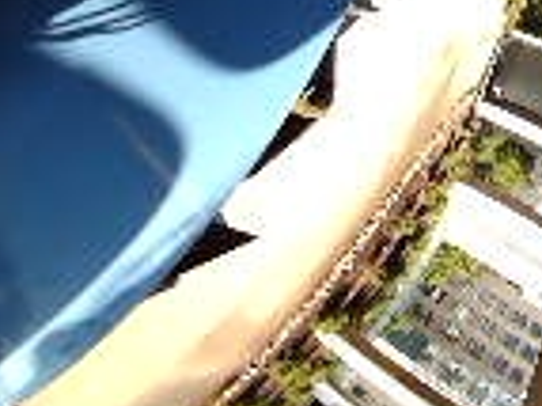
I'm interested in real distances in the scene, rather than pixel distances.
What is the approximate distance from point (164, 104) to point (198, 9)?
46 millimetres

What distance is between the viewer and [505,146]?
545.6 cm

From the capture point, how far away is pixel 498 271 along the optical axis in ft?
16.684

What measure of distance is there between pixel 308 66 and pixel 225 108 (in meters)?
0.074

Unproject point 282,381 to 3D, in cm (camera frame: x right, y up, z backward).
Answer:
(22.3, -329.3, -492.3)

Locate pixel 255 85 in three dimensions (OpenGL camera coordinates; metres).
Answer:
(-0.009, 0.068, -0.157)

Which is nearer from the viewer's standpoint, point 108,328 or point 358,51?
point 108,328

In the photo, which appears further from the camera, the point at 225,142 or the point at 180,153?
the point at 225,142

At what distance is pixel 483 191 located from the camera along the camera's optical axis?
5.438 meters

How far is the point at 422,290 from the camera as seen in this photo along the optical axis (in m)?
6.058

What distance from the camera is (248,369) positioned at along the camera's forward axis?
14.083 feet

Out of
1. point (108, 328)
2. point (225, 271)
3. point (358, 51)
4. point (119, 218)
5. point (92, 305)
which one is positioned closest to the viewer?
point (119, 218)

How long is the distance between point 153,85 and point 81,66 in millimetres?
33

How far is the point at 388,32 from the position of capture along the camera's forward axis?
1.853 metres

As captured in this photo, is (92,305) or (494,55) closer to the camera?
(92,305)

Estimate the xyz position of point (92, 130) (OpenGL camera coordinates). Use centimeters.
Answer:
(-7.4, 2.7, -10.3)

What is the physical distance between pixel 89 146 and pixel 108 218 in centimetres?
4.3

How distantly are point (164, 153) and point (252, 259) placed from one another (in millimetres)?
2097

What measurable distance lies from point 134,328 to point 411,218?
540.9cm

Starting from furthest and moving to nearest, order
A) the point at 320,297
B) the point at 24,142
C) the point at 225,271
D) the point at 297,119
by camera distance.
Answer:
the point at 320,297 → the point at 225,271 → the point at 297,119 → the point at 24,142

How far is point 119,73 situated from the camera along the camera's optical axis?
3.83 inches

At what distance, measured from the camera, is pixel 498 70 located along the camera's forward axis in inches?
216.64

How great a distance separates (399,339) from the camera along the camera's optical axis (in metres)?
5.957
